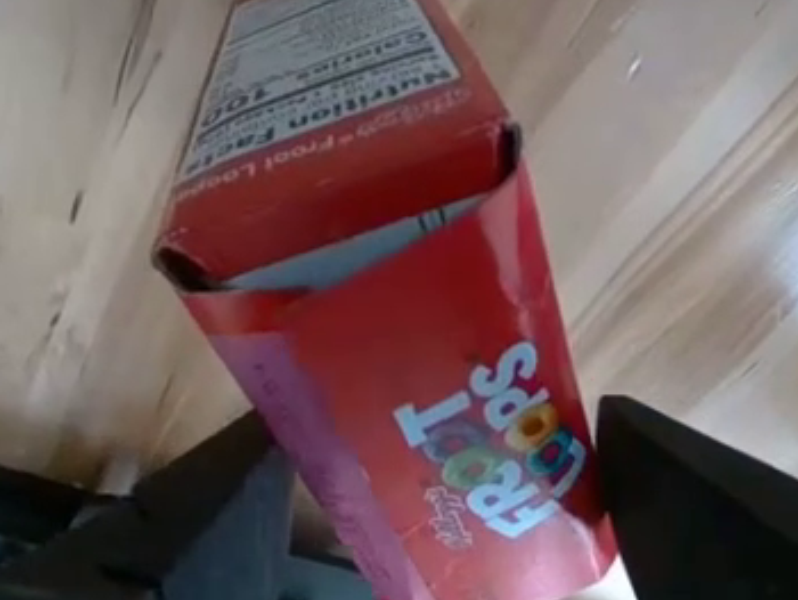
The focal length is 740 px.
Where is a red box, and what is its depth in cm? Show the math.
Position in the image: (397, 366)
Opposite edges: (248, 398), (539, 218)
Apparent span = √((539 - 248)² + (398 - 218)²) = 342 px
True span ≈ 3.8 cm
Depth = focal length · true span / apparent span = 740 · 3.8 / 342 = 8.2 cm
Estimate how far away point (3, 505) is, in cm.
24.5
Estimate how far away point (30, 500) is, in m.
0.25
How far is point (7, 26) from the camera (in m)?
0.17
